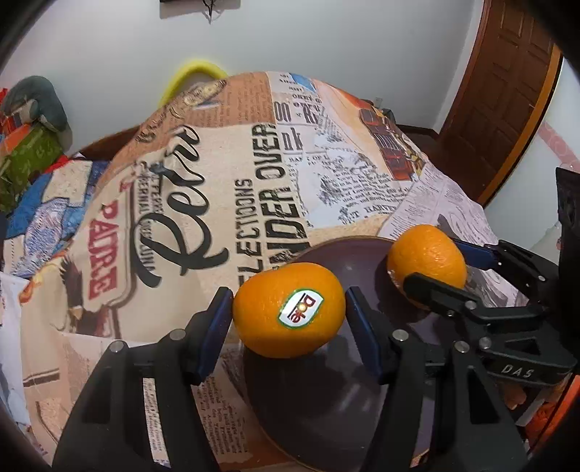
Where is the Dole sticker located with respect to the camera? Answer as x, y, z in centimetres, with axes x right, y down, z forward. (0.6, 2.9, 9.4)
